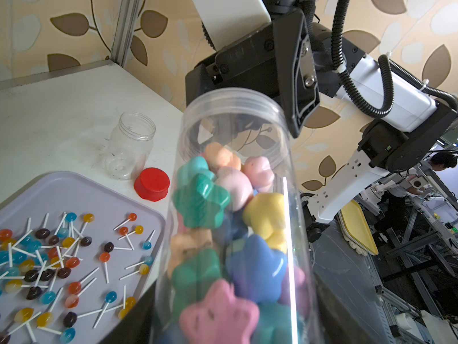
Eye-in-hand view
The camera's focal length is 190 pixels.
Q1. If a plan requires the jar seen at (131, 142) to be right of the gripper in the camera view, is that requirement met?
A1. no

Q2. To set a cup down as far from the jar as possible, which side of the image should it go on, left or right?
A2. right

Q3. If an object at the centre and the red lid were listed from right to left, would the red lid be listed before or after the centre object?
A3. after

